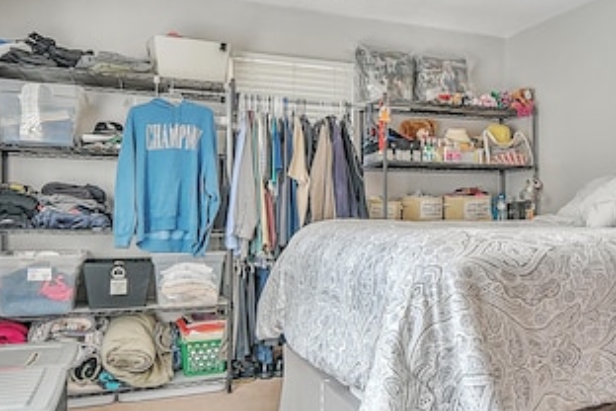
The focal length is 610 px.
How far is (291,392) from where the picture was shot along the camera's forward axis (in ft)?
8.68

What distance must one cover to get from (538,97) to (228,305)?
2550 millimetres

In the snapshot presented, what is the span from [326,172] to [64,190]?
145cm

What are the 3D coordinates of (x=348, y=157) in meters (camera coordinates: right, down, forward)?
(0.27, -0.30, 3.82)

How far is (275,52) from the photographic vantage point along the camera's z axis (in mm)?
4141

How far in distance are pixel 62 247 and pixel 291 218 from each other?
133 centimetres

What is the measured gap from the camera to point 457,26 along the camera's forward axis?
444cm

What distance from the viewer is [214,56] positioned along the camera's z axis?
370 centimetres

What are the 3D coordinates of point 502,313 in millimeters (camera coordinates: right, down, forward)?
(473, 261, 1436)

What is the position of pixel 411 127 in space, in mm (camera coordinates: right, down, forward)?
(727, -539, 4178)

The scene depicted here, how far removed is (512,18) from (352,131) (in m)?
1.41

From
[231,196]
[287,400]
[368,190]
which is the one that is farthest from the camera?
[368,190]

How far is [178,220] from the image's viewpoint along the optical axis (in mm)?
3596

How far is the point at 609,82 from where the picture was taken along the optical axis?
350cm

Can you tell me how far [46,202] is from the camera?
3560 mm

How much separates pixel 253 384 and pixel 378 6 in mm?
2529

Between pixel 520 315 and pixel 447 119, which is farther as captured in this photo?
pixel 447 119

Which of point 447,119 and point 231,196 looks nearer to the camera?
point 231,196

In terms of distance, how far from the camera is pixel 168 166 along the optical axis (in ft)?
11.8

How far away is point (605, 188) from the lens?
2.75 metres

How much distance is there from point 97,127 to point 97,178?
1.11ft

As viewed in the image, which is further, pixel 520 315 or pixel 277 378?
pixel 277 378

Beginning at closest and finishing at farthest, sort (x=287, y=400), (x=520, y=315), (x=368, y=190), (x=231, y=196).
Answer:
1. (x=520, y=315)
2. (x=287, y=400)
3. (x=231, y=196)
4. (x=368, y=190)
